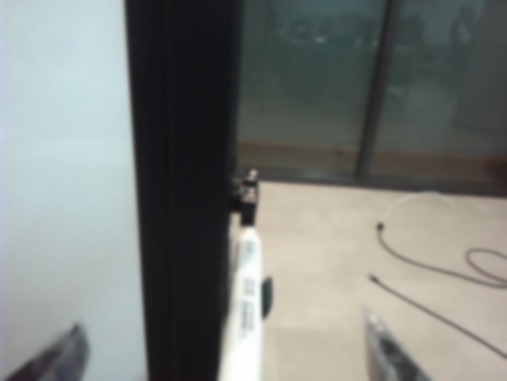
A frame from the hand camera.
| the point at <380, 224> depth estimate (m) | 1.94 |
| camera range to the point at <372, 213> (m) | 2.04 |
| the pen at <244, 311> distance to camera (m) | 0.15 |
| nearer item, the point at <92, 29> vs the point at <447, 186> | point at <92, 29> |
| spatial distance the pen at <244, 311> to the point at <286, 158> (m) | 2.01 |
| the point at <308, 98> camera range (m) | 2.00 |
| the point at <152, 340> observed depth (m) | 0.17 |
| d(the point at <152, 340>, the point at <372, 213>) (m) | 2.00 |
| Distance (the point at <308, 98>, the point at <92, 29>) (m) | 1.97 |
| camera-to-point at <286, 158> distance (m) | 2.14 |
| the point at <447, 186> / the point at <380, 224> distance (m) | 0.64 |
